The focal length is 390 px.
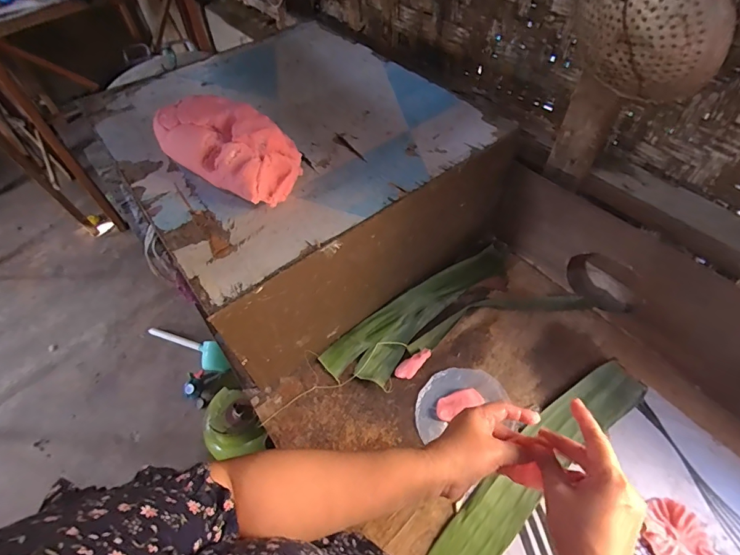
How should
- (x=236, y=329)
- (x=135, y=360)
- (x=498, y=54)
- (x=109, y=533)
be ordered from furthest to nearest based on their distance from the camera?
(x=135, y=360) → (x=498, y=54) → (x=236, y=329) → (x=109, y=533)

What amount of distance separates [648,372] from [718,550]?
8.72 inches

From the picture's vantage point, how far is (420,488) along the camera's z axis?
35.0 centimetres

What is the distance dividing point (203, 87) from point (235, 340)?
527mm

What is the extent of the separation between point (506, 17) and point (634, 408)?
2.306ft

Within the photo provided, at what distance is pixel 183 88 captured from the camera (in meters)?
0.703

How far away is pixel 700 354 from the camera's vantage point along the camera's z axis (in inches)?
23.41

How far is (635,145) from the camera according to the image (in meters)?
0.682

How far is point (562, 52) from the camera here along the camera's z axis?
2.231 ft

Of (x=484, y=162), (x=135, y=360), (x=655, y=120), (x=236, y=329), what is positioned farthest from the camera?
(x=135, y=360)

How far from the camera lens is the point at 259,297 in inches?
17.86

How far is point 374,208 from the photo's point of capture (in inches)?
19.96

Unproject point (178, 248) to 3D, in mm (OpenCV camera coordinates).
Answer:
(-243, -37, 483)

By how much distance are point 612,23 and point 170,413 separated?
59.36 inches

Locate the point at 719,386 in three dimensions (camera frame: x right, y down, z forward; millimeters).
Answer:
(504, 157, 588)

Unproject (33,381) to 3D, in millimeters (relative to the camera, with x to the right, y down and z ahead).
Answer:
(-1303, 402, 1466)

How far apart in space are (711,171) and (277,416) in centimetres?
76.5

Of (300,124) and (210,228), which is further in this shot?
(300,124)

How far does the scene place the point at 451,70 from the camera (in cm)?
86.8

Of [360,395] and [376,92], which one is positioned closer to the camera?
[360,395]

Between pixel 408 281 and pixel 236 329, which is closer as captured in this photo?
pixel 236 329

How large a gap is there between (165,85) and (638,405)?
3.170 feet

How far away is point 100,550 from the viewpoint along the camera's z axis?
0.690ft
